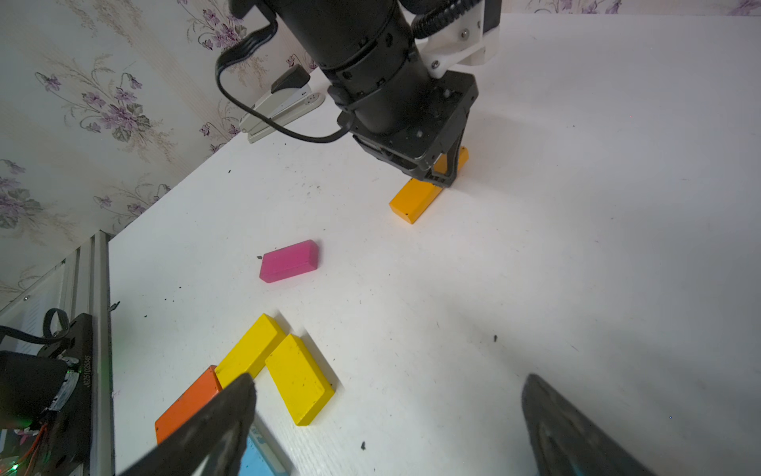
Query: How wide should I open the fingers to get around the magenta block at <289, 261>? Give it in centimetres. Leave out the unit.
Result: 3.0
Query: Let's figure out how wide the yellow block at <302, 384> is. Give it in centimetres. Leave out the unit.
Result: 3.4
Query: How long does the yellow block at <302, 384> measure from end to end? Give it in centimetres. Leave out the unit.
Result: 6.1
